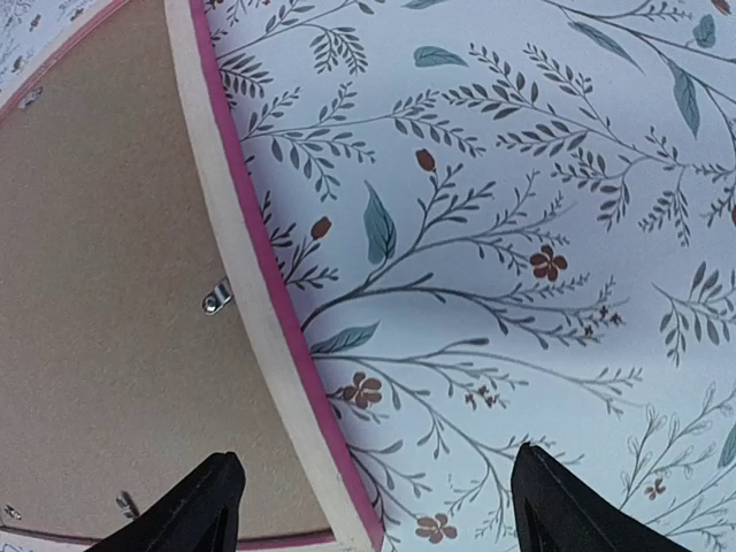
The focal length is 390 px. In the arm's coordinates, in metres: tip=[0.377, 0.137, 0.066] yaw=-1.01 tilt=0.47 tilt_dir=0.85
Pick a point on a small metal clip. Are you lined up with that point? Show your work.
Small metal clip: at (219, 298)
Going straight down, the gripper lands at: (396, 404)
Error right in the image ~ -0.070 m
Error up in the image ~ 0.045 m
Image right, in the arm's axes = (cos(yaw), sin(yaw)) = (cos(-1.01), sin(-1.01)) = (0.532, -0.847)
Image up, in the arm's axes = (-sin(yaw), cos(yaw)) = (0.847, 0.532)
Move = error right * image right + error up * image up = -0.070 * (0.532, -0.847) + 0.045 * (0.847, 0.532) = (0.001, 0.083) m
Goal = tip + move = (0.377, 0.137) + (0.001, 0.083) = (0.378, 0.220) m
Length of the move = sqrt(0.001**2 + 0.083**2) = 0.083 m
Lined up (within 0.02 m)? 0.083 >= 0.02, so no
